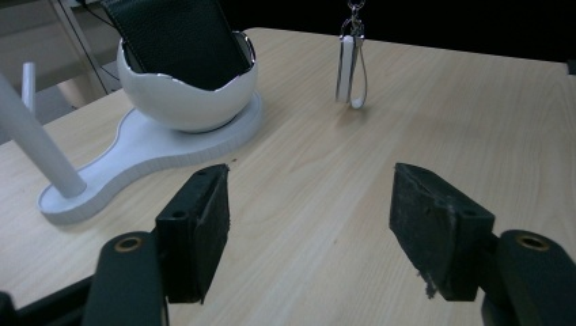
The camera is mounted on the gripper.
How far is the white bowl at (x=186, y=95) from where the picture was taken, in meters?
That's 0.252 meters.

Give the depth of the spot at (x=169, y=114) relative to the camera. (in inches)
Looks like 10.5 inches.

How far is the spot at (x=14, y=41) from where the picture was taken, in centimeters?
The spot at (x=14, y=41) sits about 113.7 centimeters away.

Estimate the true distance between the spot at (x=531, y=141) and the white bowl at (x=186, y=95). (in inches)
Just about 12.6 inches.

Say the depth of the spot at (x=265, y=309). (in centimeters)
It's 18.0 centimeters away.

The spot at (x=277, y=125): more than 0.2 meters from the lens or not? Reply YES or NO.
YES.

